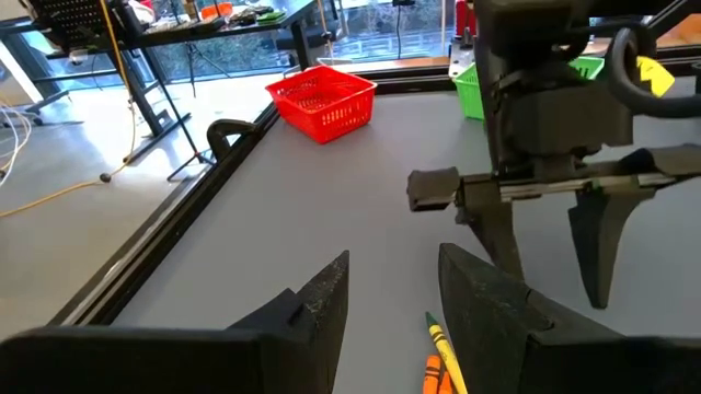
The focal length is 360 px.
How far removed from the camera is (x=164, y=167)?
2320mm

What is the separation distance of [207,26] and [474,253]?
1946mm

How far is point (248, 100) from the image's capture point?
3002 mm

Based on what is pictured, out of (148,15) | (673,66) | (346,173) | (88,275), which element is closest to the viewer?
(346,173)

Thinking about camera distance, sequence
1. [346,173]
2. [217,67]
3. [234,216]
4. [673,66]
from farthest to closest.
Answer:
[217,67] > [673,66] > [346,173] > [234,216]

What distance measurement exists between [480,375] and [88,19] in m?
2.386

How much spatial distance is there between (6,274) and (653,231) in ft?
8.003

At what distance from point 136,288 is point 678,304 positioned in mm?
439

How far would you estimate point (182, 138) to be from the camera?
8.708 feet

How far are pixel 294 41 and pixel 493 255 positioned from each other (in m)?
2.137

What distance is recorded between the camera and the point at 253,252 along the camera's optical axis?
13.78 inches

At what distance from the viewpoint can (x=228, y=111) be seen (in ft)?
9.436

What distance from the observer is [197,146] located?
247.8 cm

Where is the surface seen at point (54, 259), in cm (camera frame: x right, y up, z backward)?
(-149.0, -29.6, -174.3)

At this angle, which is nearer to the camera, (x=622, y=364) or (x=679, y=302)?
(x=622, y=364)

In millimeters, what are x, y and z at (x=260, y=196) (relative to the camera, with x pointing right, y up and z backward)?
(-112, 5, -424)

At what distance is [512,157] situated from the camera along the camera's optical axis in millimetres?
232

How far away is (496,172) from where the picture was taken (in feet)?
0.799

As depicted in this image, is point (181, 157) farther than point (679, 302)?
Yes

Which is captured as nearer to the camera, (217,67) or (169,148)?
(169,148)

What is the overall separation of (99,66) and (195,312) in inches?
149.68

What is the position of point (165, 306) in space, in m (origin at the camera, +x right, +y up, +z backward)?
(-0.166, -0.094, -0.312)

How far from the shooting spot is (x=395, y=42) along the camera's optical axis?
3.002m
